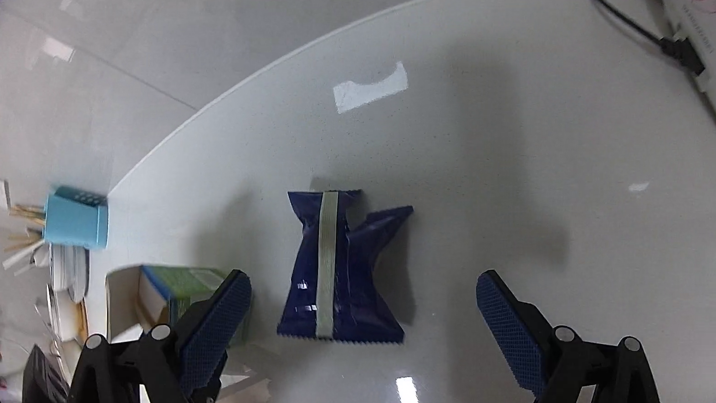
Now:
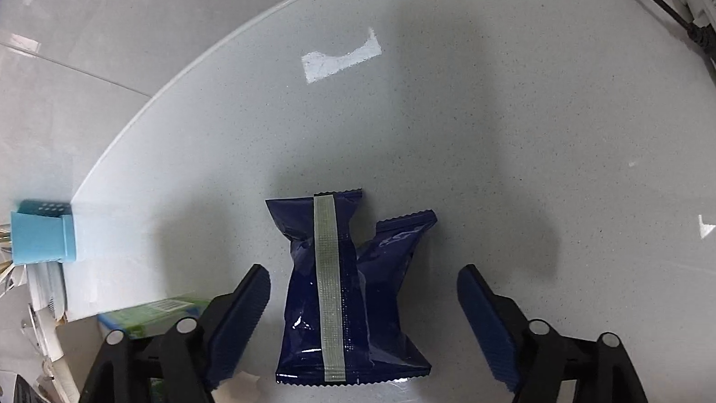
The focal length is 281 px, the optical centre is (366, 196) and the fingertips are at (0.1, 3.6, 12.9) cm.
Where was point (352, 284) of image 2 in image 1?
[343, 258]
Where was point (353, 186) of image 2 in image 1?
[359, 188]
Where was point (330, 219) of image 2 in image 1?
[333, 208]
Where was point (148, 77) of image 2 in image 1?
[196, 92]
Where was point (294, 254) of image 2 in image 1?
[305, 231]
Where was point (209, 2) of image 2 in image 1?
[255, 37]
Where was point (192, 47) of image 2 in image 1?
[237, 72]
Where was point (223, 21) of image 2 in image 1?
[266, 53]
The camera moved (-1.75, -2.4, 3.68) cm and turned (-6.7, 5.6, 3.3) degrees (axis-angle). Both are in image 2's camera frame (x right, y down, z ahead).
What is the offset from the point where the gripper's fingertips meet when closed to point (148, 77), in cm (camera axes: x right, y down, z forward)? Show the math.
Match in image 1: (196, 92)
Lens distortion: too large to triangulate
Estimated depth: about 16.2 cm
Right of the camera: about -17.9 cm
Down from the camera: about -9.7 cm
Offset = (right, down, depth) - fingertips = (-17.9, -9.7, 16.2) - (0.1, 3.6, 12.9) = (-18.0, -13.3, 3.3) cm
Between the fingers? no
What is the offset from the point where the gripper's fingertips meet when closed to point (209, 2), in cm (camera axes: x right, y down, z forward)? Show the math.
Match in image 1: (255, 37)
Lens distortion: too large to triangulate
Estimated depth: about 12.8 cm
Right of the camera: about -10.1 cm
Down from the camera: about -12.5 cm
Offset = (right, down, depth) - fingertips = (-10.1, -12.5, 12.8) - (0.1, 3.6, 12.9) = (-10.2, -16.1, -0.1) cm
Between the fingers? no
